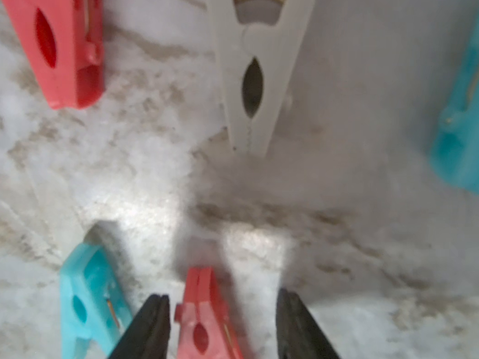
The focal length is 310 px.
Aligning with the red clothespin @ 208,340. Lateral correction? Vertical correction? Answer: left 0.6 centimeters, down 1.1 centimeters
